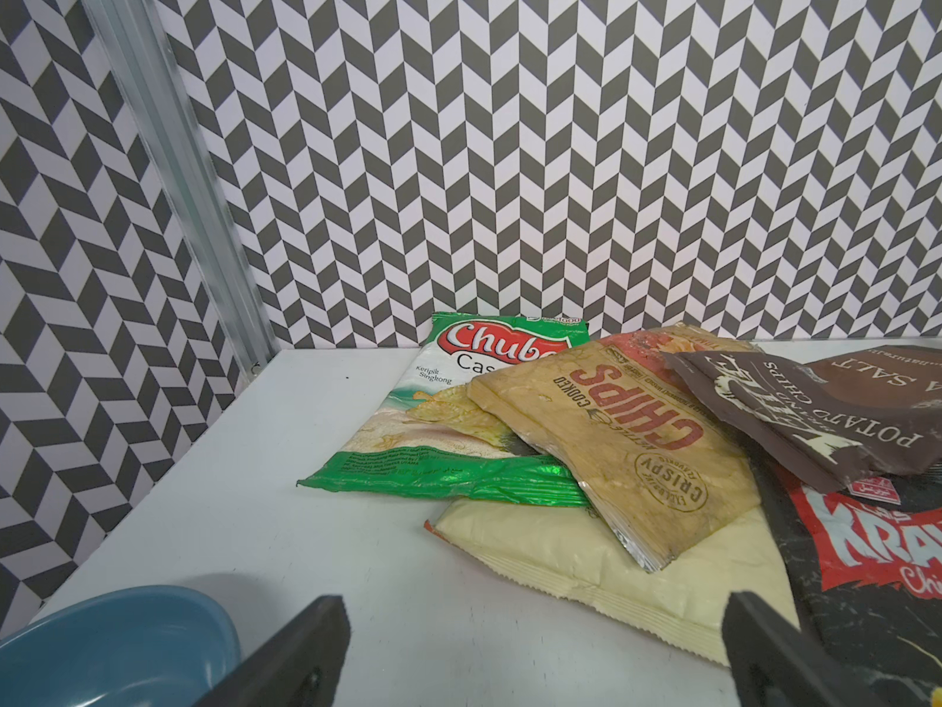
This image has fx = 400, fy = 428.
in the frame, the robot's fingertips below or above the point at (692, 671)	above
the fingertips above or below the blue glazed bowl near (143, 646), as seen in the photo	above
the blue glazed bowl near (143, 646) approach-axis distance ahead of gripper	2.4 inches
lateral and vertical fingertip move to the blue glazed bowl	7.5 inches left and 5.1 inches down
